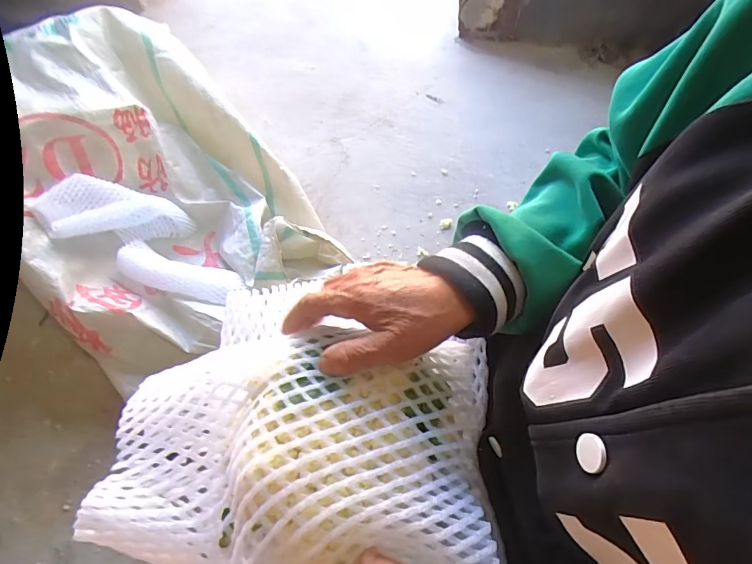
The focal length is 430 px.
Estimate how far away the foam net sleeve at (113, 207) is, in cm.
90.4
